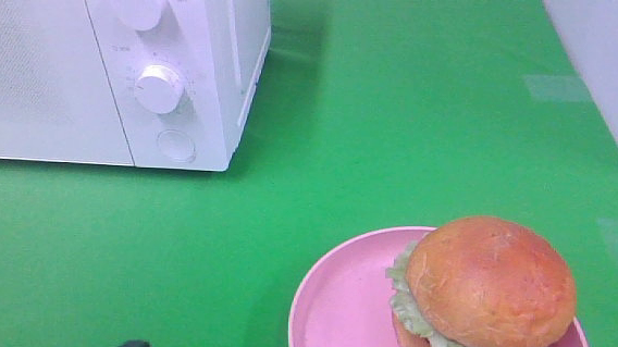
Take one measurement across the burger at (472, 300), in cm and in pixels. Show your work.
Real size ~ 11.3 cm
Edge pixels: (392, 313), (575, 284)
Size in pixels = sqrt((575 - 392)**2 + (313 - 284)**2) = 185 px
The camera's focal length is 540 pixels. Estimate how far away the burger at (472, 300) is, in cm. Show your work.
Distance = focal length * real size / size in pixels = 540 * 11.3 / 185 = 33.0 cm
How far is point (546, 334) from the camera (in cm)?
32.2
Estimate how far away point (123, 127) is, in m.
0.494
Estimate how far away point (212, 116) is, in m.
0.478
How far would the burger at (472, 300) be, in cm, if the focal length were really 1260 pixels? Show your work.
Distance = focal length * real size / size in pixels = 1260 * 11.3 / 185 = 77.0 cm
